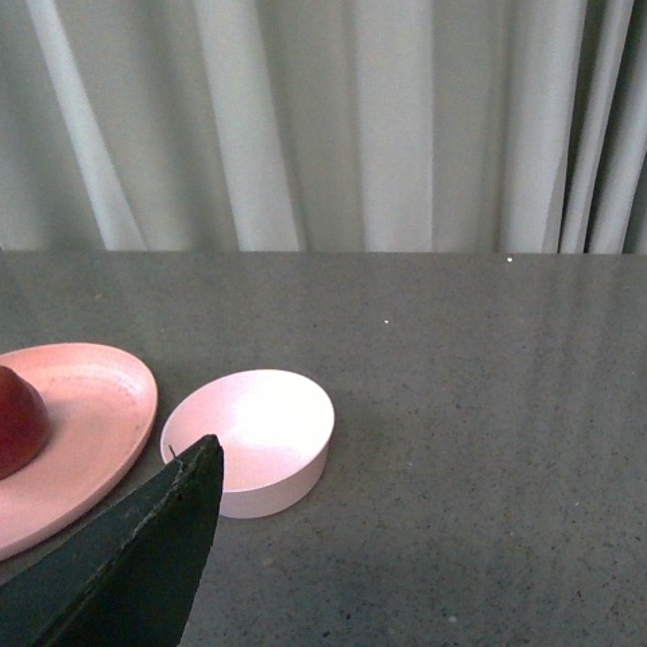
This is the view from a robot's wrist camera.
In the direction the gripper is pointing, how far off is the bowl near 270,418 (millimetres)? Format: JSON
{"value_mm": 267}
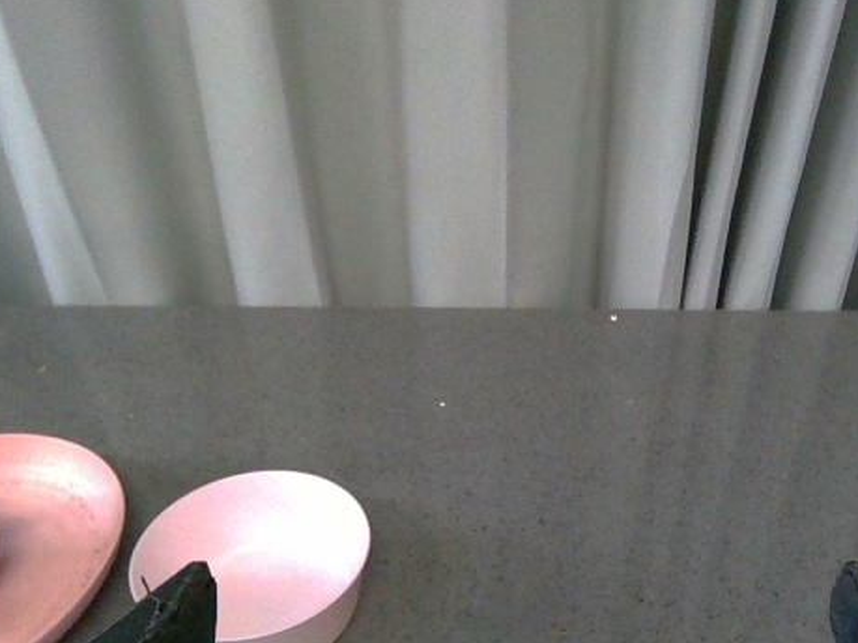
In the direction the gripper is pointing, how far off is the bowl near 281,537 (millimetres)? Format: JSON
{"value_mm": 268}
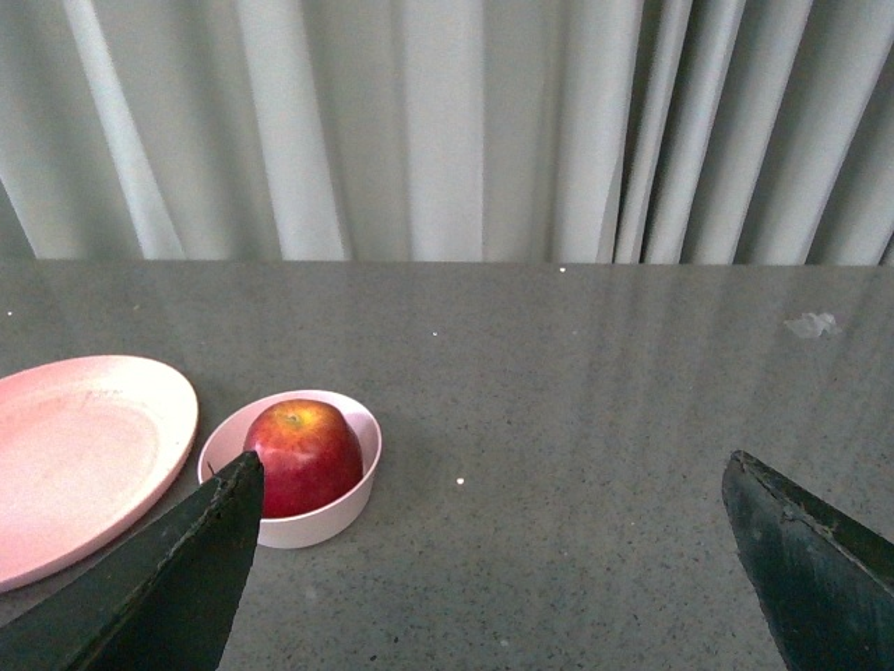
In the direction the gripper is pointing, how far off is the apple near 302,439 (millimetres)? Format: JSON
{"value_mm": 191}
